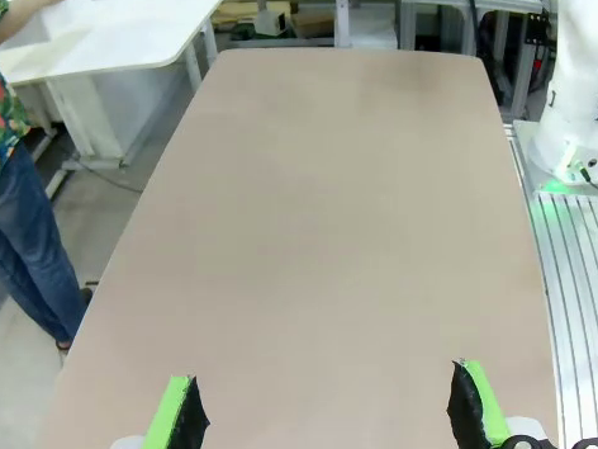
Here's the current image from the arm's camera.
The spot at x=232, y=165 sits 755 millimeters from the camera.
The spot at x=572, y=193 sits 843 millimeters from the camera.
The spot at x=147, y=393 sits 494 millimeters from the camera.
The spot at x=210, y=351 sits 528 millimeters from the camera.
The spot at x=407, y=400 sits 469 millimeters from the camera.
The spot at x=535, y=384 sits 462 millimeters from the camera.
